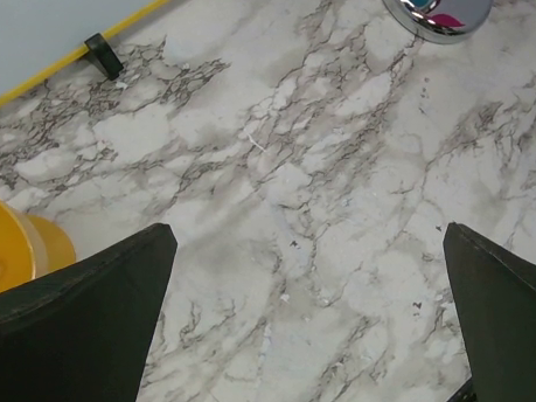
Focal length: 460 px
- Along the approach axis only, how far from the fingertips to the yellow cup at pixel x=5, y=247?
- 5.6 cm
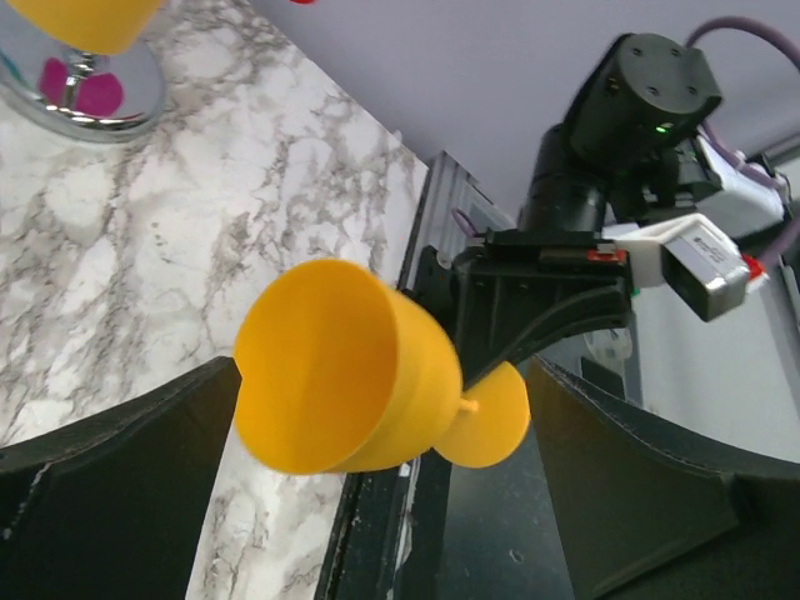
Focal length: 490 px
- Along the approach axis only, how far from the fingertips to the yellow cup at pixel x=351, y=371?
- 3.3 cm
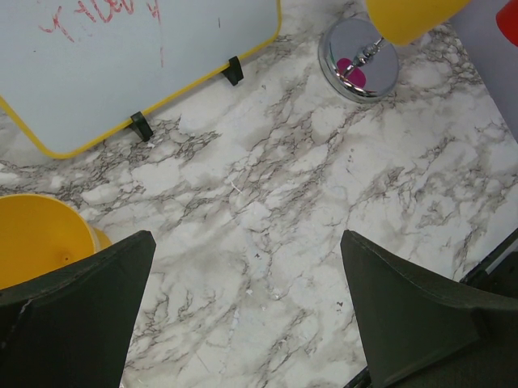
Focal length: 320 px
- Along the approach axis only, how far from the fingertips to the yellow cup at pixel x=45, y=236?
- 7.1 cm
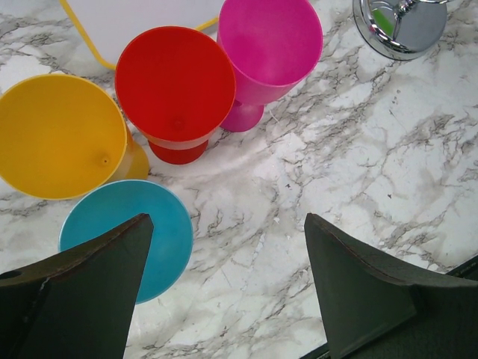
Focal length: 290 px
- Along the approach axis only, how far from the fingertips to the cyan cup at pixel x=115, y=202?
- 4.8 cm
